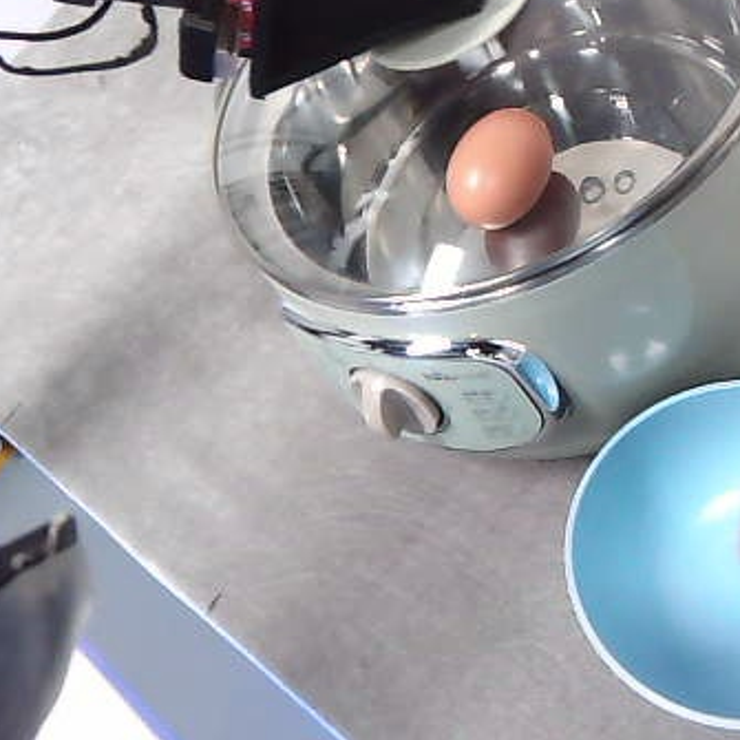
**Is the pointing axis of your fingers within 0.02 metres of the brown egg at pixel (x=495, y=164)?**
Nope.

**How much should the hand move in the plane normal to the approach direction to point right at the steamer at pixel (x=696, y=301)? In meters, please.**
You'd move 0.096 metres to the right and 0.037 metres down.

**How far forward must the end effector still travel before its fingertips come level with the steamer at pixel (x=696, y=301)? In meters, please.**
0.214 metres along the approach axis.

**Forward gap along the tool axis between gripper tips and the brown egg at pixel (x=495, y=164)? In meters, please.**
About 0.311 metres, forward only.

